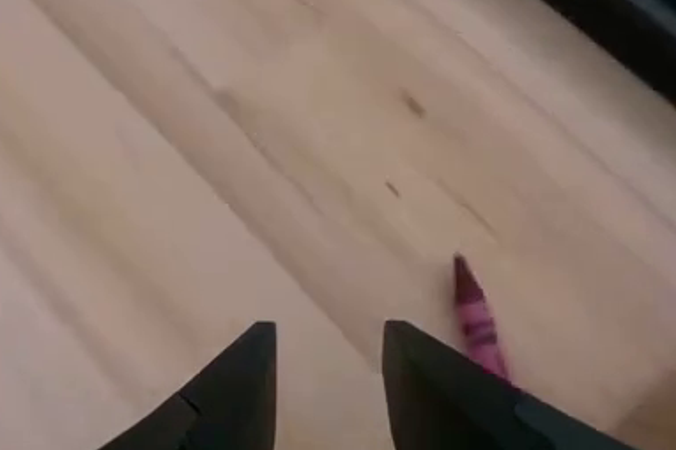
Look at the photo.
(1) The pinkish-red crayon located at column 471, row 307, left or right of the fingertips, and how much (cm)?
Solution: For the pinkish-red crayon located at column 471, row 307: 4 cm to the right.
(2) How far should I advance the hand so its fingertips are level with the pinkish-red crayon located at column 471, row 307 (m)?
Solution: 0.05 m or so.
